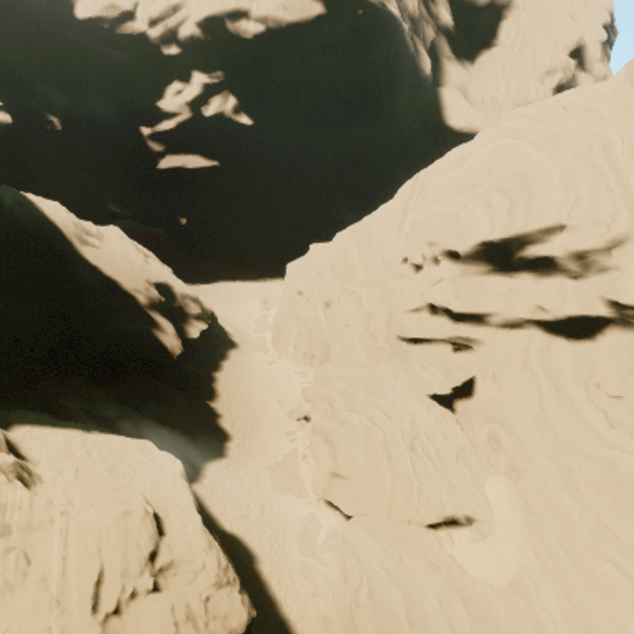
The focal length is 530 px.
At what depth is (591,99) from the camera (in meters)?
39.3

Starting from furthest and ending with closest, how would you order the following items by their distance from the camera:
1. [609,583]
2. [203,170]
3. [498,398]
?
[203,170] → [498,398] → [609,583]

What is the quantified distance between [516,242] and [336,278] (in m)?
15.8

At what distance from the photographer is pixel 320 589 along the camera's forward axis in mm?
25524

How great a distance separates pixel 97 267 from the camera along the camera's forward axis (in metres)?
34.4

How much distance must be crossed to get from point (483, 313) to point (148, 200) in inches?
1623

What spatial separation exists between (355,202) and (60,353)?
179 ft

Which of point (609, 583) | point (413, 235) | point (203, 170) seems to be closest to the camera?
point (609, 583)

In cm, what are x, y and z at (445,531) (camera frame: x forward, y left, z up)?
(2760, -668, -1142)

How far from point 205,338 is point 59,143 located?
94.7 feet

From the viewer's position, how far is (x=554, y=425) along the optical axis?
32462 mm

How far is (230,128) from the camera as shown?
65.8 m

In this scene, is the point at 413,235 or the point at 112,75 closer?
the point at 413,235

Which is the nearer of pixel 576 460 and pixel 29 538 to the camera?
pixel 29 538

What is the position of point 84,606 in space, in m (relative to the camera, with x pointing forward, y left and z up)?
(14.72, 7.07, -8.79)

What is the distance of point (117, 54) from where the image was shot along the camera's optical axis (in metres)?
62.9

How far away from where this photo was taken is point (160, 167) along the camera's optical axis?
204 feet

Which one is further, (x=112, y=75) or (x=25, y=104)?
(x=112, y=75)

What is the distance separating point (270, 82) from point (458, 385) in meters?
45.9

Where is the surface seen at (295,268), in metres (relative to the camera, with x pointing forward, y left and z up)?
(49.74, 2.20, 4.16)

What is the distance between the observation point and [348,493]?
2869 cm

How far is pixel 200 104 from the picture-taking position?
209 feet

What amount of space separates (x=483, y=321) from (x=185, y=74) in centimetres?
4626
